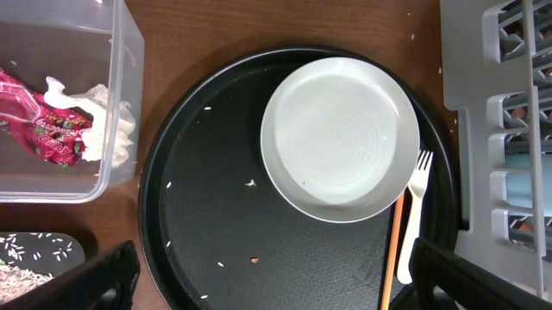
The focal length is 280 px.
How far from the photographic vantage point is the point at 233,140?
0.317 m

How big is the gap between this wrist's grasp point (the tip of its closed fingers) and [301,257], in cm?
24.4

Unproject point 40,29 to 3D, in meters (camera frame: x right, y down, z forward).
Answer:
(-0.252, -0.134, 0.295)

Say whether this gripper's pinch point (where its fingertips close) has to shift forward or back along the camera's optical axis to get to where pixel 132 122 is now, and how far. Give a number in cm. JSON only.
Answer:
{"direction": "forward", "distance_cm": 17.2}

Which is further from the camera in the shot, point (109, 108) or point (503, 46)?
point (503, 46)

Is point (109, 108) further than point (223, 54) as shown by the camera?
No

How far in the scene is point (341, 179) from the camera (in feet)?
1.089

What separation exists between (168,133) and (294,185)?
5.84 inches

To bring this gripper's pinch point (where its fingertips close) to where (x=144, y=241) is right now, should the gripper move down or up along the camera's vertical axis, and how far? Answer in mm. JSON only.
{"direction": "down", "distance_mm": 53}

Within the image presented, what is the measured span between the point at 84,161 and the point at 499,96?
1.454 ft

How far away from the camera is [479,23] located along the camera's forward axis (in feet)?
1.024

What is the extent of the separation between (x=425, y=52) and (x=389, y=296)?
30.9 centimetres

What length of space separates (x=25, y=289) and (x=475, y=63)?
0.537 meters

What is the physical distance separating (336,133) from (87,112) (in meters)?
0.274

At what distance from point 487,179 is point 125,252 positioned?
0.350 metres

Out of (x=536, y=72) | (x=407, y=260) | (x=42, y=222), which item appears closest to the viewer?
(x=536, y=72)

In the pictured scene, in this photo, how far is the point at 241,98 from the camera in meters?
0.320

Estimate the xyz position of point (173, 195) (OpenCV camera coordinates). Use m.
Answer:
(-0.112, 0.043, 0.305)

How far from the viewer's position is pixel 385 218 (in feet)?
1.110

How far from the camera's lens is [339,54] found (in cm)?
32.4

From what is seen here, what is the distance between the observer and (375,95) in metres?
0.341

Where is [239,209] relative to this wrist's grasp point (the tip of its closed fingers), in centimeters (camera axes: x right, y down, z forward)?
(-4.1, 2.7, 22.0)

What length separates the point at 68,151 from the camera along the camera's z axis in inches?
11.18

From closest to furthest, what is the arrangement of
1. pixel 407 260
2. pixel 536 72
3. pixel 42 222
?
pixel 536 72 → pixel 42 222 → pixel 407 260

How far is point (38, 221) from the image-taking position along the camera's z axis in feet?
0.944

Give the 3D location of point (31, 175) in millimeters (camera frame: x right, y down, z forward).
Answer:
(-255, 20, 288)

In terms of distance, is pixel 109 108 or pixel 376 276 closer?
pixel 109 108
